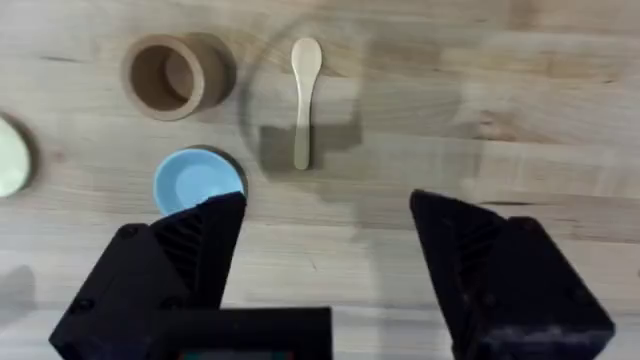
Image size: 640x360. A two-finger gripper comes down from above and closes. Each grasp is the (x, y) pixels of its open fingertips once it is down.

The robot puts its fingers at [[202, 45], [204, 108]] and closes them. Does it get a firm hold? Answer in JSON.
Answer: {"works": false, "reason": "too_narrow"}

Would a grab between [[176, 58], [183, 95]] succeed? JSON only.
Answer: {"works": false, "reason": "too_narrow"}

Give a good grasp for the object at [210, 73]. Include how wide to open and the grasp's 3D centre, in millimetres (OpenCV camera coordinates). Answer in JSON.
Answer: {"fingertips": [[168, 22], [190, 127]], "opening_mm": 78, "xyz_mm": [-110, -74, 278]}

